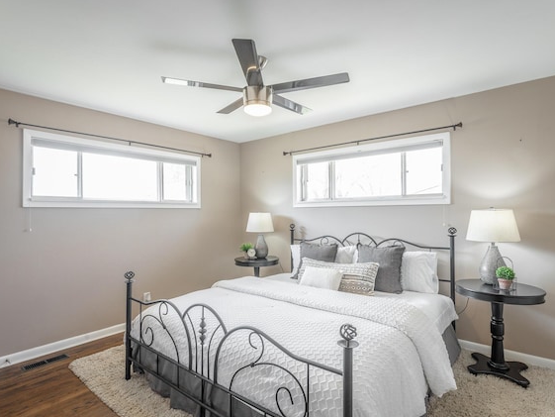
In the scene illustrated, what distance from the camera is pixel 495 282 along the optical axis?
265 centimetres

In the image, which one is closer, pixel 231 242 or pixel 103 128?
pixel 103 128

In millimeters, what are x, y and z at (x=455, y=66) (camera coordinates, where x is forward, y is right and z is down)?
(2597, 1486, -1180)

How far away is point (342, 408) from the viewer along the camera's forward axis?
1362 millimetres

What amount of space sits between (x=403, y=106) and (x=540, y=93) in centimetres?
120

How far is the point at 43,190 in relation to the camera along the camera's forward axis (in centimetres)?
328

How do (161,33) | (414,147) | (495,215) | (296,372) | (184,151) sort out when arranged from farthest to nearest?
(184,151) → (414,147) → (495,215) → (161,33) → (296,372)

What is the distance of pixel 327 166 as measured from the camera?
4299 millimetres

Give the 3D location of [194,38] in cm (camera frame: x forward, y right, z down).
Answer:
(217, -57, -117)

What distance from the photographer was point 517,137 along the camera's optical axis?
2897mm

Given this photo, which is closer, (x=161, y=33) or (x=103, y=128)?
(x=161, y=33)

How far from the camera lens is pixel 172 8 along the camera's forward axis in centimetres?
186

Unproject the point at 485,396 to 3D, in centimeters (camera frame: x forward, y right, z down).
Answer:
(232, 155, 140)

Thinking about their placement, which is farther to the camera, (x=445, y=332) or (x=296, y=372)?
(x=445, y=332)

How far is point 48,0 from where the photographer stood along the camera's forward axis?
70.7 inches

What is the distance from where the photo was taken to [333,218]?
4.11 metres

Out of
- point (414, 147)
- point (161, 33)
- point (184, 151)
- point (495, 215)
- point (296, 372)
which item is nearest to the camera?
point (296, 372)

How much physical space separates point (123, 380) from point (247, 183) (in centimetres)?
324

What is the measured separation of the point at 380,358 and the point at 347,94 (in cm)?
249

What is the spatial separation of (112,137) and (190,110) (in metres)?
1.00

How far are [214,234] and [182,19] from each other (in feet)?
10.8

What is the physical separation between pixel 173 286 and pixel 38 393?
1.91 m

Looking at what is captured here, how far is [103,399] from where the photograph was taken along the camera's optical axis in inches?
92.9
